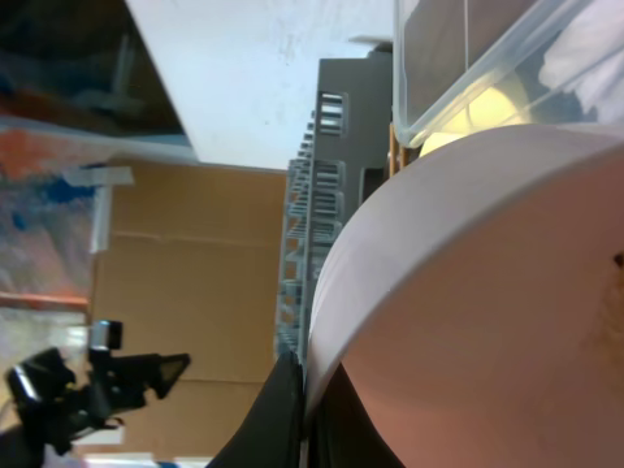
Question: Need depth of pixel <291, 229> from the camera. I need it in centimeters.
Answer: About 101.2 cm from the camera.

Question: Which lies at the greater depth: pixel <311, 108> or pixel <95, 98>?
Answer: I think pixel <95, 98>.

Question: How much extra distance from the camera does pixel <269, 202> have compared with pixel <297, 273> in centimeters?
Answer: Depth difference is 21.4 cm.

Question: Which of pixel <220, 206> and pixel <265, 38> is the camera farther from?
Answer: Pixel <220, 206> is further.

